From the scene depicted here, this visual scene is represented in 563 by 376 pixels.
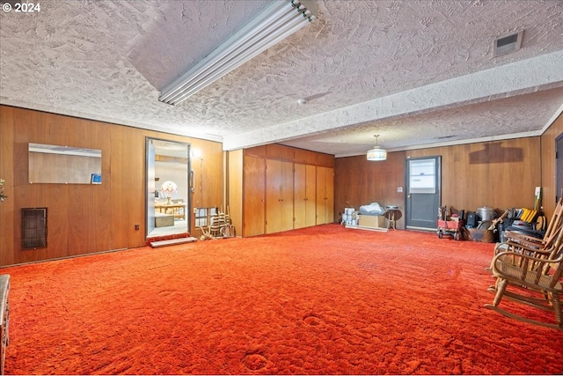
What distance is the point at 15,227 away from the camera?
12.6 ft

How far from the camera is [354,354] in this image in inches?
70.1

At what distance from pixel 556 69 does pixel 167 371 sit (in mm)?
4220

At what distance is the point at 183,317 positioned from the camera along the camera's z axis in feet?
7.49

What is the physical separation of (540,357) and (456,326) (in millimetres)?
515

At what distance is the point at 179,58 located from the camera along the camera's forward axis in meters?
2.39

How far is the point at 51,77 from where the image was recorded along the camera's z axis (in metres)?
2.95

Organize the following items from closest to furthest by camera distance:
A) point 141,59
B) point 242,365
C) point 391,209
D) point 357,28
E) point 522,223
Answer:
point 242,365
point 357,28
point 141,59
point 522,223
point 391,209

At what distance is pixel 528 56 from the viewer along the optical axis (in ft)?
7.79

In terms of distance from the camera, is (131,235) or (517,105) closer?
(517,105)

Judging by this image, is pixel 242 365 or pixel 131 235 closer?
pixel 242 365

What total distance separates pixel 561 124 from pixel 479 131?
68.1 inches

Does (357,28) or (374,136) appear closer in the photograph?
(357,28)

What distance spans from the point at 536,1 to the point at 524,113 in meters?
3.43

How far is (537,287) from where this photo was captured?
2.27 m

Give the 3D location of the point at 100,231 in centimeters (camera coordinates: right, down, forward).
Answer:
(-347, 83, 458)

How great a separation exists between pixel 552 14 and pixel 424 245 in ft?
14.9

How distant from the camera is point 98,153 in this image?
453 cm

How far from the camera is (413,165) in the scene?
7.52m

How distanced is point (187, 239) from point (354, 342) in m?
4.59

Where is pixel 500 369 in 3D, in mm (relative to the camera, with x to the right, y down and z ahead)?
(1505, 1247, 1645)

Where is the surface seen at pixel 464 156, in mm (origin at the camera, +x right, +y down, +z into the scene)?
(5035, -869, 6559)

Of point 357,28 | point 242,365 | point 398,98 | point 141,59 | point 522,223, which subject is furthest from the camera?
point 522,223
